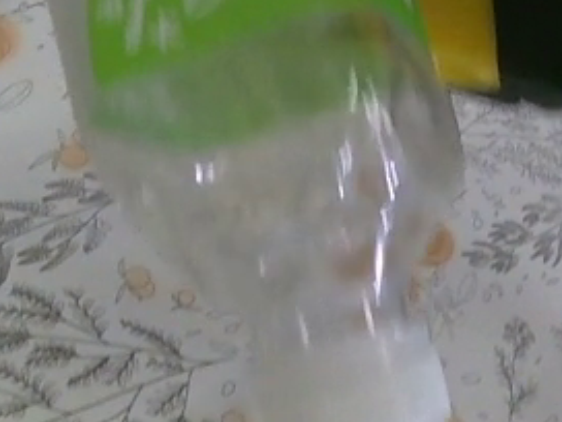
Compare the spot at pixel (13, 222) with the spot at pixel (94, 135): which one is closer to the camera?
[A] the spot at pixel (94, 135) [B] the spot at pixel (13, 222)
A
Q: distance between the spot at pixel (195, 263) and the spot at pixel (129, 272)?
[A] 210 mm [B] 113 mm
A
Along the viewing direction, how far away is the spot at pixel (195, 263)?
[A] 131 mm [B] 64 mm
A
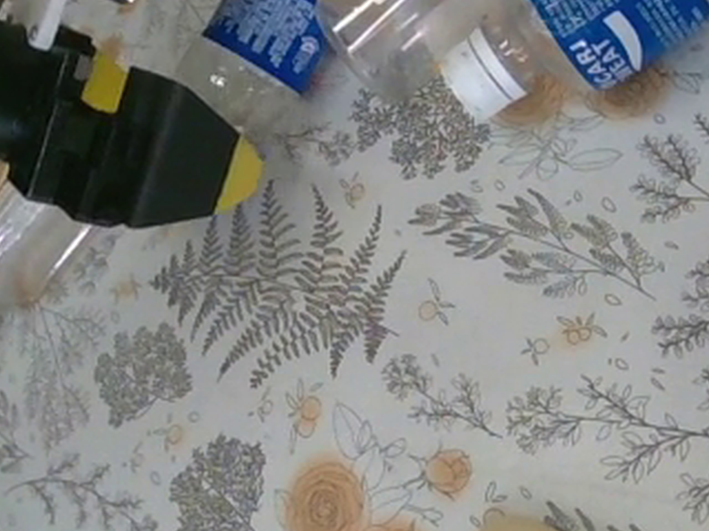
Compare the spot at pixel (111, 211) with the spot at pixel (109, 324): which one is closer to the camera?
[A] the spot at pixel (111, 211) [B] the spot at pixel (109, 324)
A
Q: distance between the spot at pixel (614, 195) and the spot at pixel (705, 284)?
[A] 23 mm [B] 49 mm
B
Along the viewing direction, how far away is the spot at pixel (705, 284)?
[A] 290 mm [B] 153 mm
A
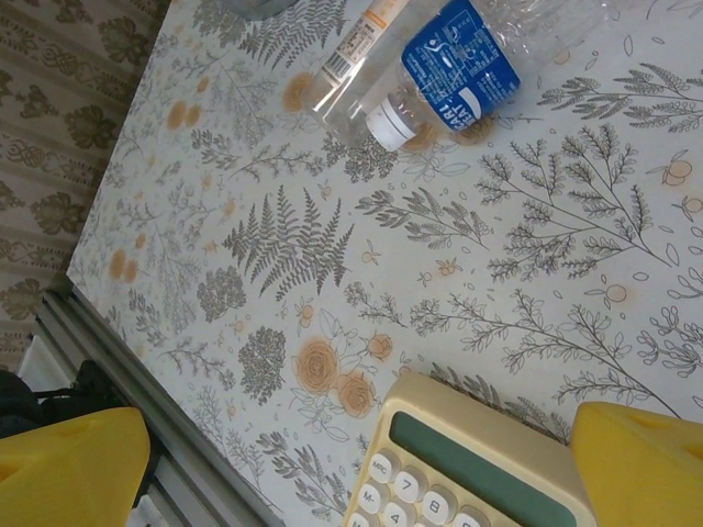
Compare the spot at pixel (349, 445) with the spot at pixel (645, 290): which one is closer to the camera?
[A] the spot at pixel (645, 290) [B] the spot at pixel (349, 445)
A
Q: distance between the spot at pixel (495, 100) and the spot at pixel (645, 290)?
[A] 251 mm [B] 131 mm
B
Along the viewing direction, how far away is the spot at pixel (377, 469)?
[A] 522 mm [B] 248 mm
B
